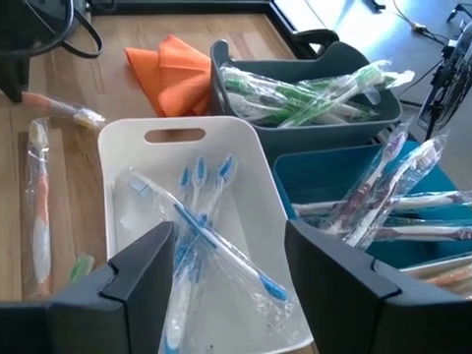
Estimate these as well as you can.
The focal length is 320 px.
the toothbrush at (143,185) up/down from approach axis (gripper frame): down by 5.8 cm
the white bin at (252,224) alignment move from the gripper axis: right by 3.1 cm; down by 8.5 cm
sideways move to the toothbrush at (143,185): left by 7.0 cm
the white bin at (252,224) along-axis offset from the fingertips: 15.6 cm
